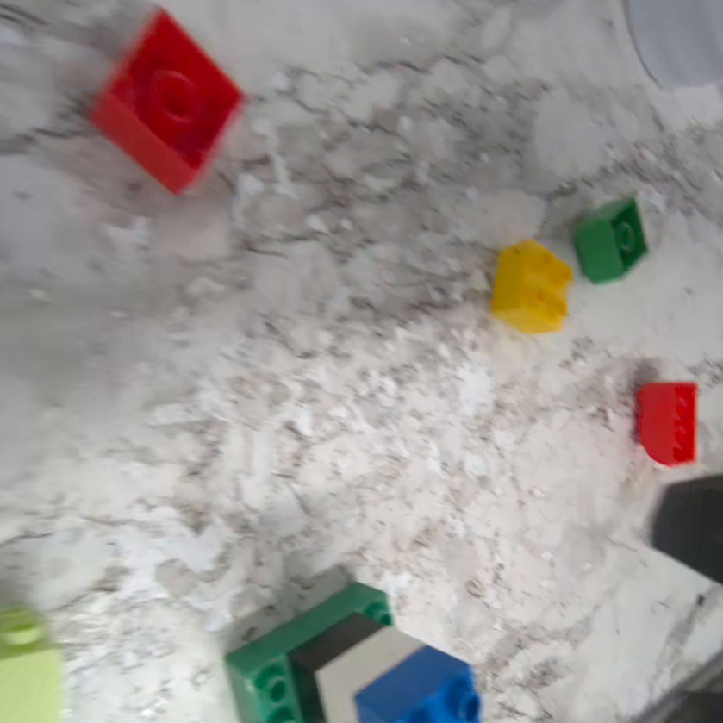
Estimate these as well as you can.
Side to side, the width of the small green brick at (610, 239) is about 4.1 cm.
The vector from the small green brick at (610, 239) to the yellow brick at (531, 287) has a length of 6.8 cm.
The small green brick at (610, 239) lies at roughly 30.0 cm from the camera.
